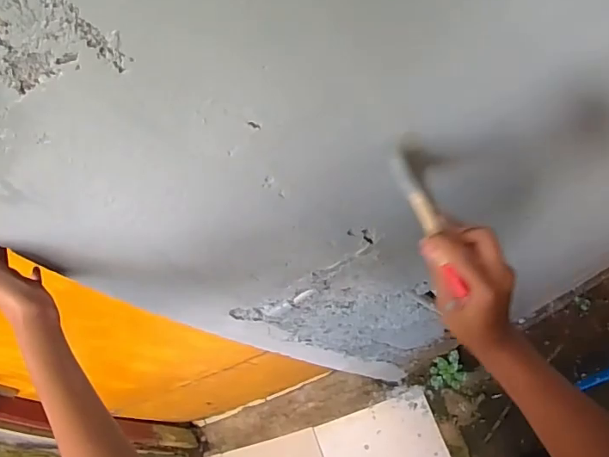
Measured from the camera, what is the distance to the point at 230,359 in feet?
4.725

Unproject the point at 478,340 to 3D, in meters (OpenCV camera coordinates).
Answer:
(0.173, 0.122, 0.522)

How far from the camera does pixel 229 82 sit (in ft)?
1.427

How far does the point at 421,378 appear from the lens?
166.9 cm

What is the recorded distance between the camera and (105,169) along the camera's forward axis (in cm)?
49.1

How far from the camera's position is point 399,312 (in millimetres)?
1083

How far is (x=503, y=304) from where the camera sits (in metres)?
0.524

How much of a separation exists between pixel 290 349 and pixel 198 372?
0.490 metres

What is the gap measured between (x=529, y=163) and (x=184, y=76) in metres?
0.528

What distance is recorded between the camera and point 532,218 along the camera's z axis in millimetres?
919

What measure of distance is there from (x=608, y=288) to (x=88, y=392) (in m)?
1.495

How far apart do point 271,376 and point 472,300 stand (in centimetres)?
132.7

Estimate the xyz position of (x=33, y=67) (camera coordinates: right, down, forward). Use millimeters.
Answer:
(-223, -113, 373)

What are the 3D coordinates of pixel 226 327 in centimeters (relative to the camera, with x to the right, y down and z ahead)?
(-13.9, 17.7, 92.0)

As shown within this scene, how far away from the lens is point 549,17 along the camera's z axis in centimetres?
45.3

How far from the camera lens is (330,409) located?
1.775m
